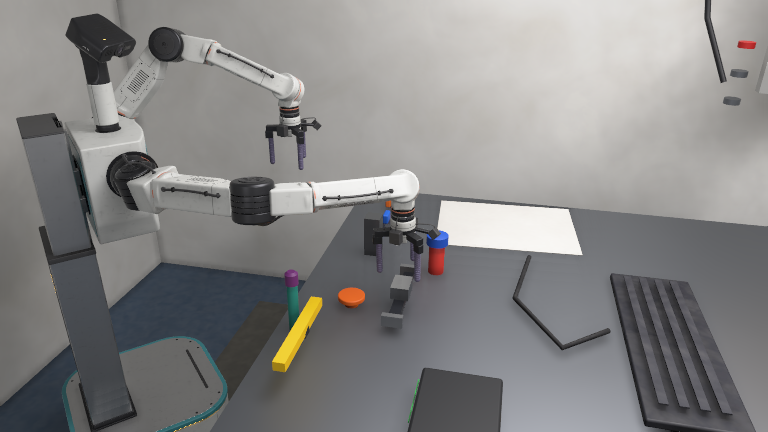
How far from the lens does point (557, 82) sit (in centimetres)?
251.7

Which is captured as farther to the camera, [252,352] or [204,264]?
[204,264]

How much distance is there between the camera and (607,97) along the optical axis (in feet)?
8.20

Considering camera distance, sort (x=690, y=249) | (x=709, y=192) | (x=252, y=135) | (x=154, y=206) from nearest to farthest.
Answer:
(x=154, y=206), (x=690, y=249), (x=709, y=192), (x=252, y=135)

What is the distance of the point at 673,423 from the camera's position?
125.5cm

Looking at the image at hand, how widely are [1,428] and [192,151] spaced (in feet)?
4.76

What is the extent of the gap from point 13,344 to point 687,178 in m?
2.87

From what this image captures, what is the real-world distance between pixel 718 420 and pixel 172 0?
8.639 ft

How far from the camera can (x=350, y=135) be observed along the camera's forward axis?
9.247ft

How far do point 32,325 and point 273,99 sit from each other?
1415 mm

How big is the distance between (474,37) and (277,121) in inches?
39.52

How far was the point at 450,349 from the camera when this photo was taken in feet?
4.93

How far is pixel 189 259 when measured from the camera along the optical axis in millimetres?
3337

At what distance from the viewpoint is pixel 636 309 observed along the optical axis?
1.60 meters

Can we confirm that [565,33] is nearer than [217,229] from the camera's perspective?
Yes

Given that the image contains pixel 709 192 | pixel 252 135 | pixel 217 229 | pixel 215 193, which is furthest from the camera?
pixel 217 229

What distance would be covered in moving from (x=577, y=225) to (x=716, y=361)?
78.4cm

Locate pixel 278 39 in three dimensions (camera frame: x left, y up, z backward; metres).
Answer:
(0.476, 0.796, -2.698)

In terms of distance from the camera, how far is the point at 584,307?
5.502 feet

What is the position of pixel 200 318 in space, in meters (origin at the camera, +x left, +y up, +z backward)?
(0.890, -0.497, -2.904)

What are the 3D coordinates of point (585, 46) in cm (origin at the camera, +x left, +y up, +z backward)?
(-82.0, 68.9, -243.5)

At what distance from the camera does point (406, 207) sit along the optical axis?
156.7 centimetres

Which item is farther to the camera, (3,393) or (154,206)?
(3,393)
